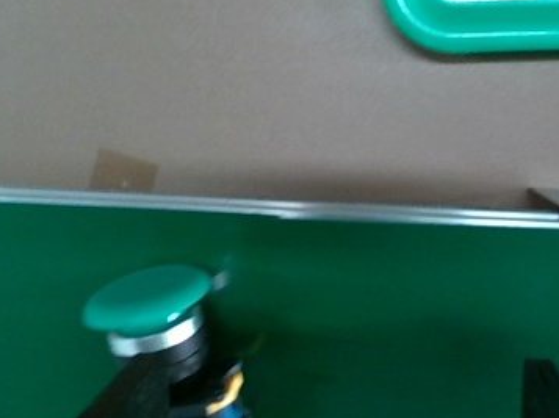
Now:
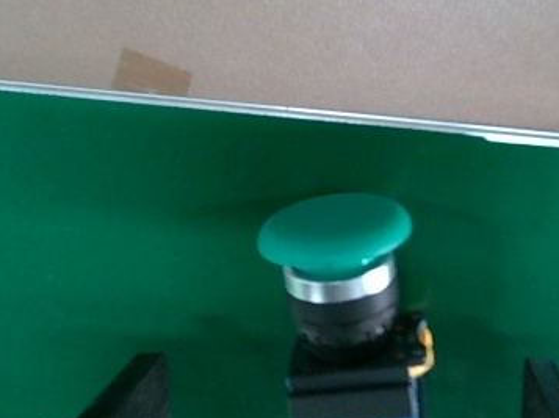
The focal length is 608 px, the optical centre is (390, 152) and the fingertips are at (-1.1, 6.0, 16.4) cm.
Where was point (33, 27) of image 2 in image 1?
[24, 133]
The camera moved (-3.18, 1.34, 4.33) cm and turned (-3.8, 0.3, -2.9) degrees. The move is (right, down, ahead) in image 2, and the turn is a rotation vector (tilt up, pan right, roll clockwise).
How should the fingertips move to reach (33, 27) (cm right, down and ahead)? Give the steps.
Same point in image 1: (24, 133)
Lens distortion: small
With the camera's turn undone = (24, 133) rotated by (3.8, -0.3, 2.9) degrees = (20, 74)
Shift in y = 74 - 27 = 47 px
Pixels from centre = 74 - 152 = -78 px
Depth = (focal length * move down - pixels from centre * move ahead) / shift = (608 * 1.34 - (-78) * 4.33) / 47 = (814.72 - (-337.74)) / 47 = 1152.46 / 47 = 24.5 cm
Right of the camera = (x - centre x) * depth / focal length = (33 - 390) * 24.5 / 608 = -14.4 cm
Down from the camera = (y - centre y) * depth / focal length = (27 - 152) * 24.5 / 608 = -5.0 cm
From the fingertips = (right, down, depth) - fingertips = (-14.4, -5.0, 24.5) - (-1.1, 6.0, 16.4) = (-13.3, -11.0, 8.1) cm
Between the fingers? no
